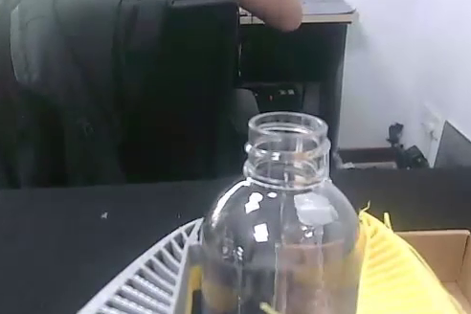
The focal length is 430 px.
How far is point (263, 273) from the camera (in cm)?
10.3
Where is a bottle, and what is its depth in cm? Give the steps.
Pixel: (283, 243)
Edges: (202, 249), (363, 249)
Apparent size = 363 − 202 = 161 px
Real size ≈ 4.0 cm
Depth = focal length × real size / apparent size = 430 × 4.0 / 161 = 10.7 cm
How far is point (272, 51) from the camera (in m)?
1.691
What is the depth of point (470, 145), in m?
1.383
